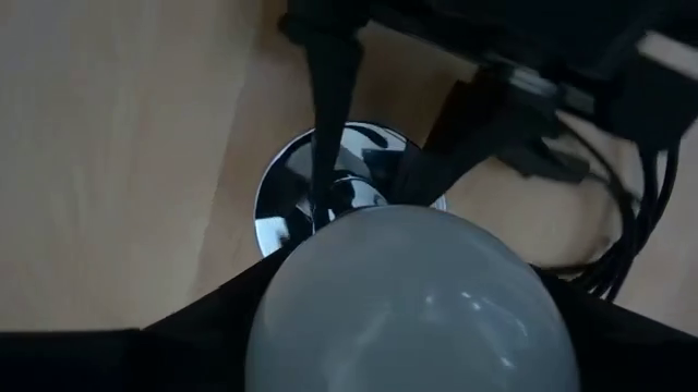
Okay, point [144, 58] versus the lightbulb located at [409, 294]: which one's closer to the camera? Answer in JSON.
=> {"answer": "lightbulb located at [409, 294]"}
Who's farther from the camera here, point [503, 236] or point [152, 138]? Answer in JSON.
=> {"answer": "point [503, 236]"}
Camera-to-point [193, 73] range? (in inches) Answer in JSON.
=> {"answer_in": 6.7}
